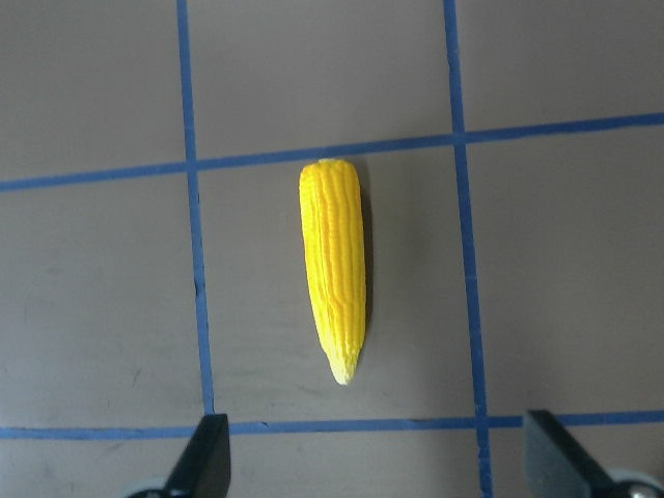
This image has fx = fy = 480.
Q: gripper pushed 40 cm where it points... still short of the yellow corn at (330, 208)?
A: No.
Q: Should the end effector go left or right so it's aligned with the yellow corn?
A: left
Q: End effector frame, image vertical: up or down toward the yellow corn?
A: up
